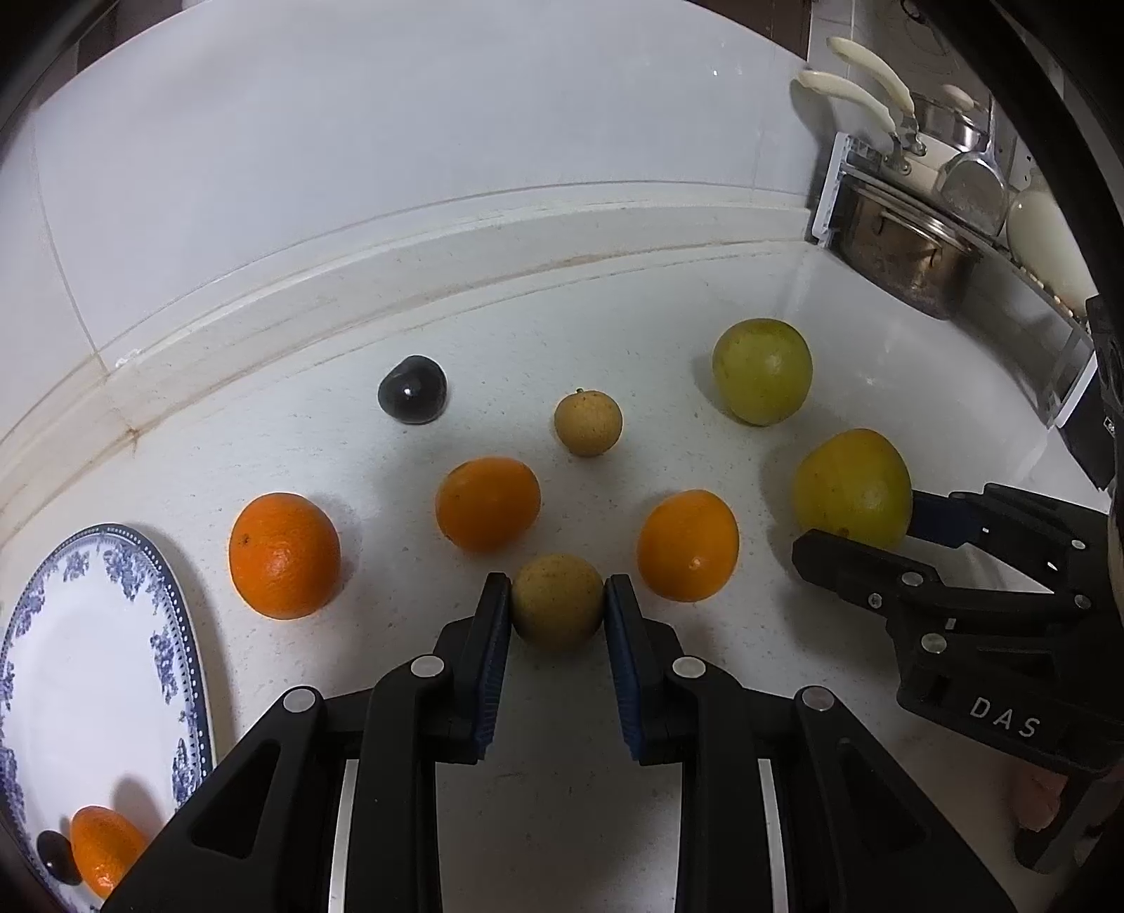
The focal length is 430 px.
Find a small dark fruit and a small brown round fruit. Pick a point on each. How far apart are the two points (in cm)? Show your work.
Small dark fruit: pixel (412, 394), depth: about 16.8 cm
Small brown round fruit: pixel (587, 420), depth: about 15.8 cm
Gap in the image plane: about 7.2 cm
Depth gap = 16.8 - 15.8 = 1.0 cm
Straight-line distance = sqrt(gap in the image plane^2 + depth gap^2) = sqrt(7.2^2 + 1.0^2) = 7.3 cm
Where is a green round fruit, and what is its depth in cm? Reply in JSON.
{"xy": [763, 359], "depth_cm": 16.1}
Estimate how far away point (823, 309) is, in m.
0.293
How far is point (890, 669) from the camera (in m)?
0.111
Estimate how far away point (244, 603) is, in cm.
12.3
